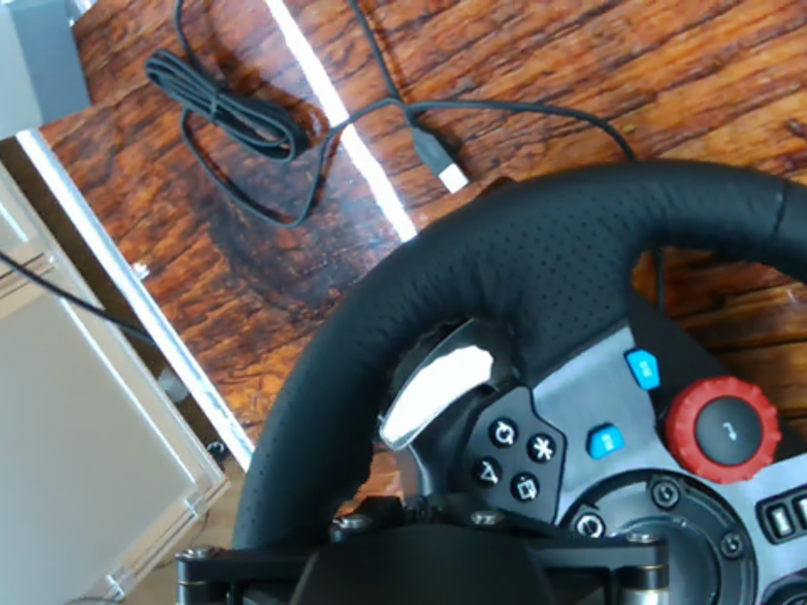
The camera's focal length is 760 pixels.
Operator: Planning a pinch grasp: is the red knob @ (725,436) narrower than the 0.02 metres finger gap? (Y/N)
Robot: N.
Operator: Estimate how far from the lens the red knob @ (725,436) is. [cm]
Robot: 24 centimetres.
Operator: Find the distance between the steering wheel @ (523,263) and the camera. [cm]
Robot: 25 centimetres.
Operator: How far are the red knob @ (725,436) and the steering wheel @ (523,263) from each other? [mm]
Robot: 84 millimetres.
